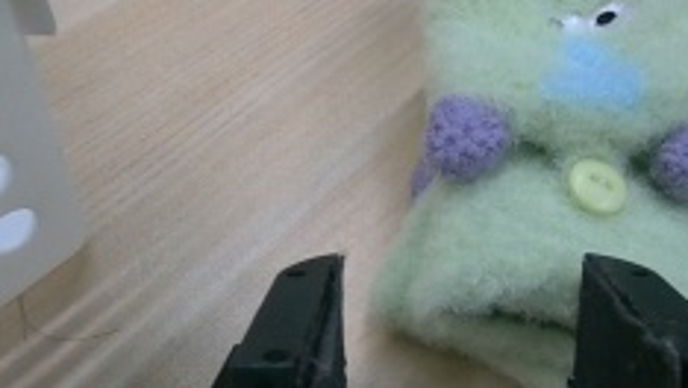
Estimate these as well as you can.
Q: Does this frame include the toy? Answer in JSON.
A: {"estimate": true}
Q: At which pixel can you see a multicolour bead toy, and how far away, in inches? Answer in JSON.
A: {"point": null, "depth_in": null}
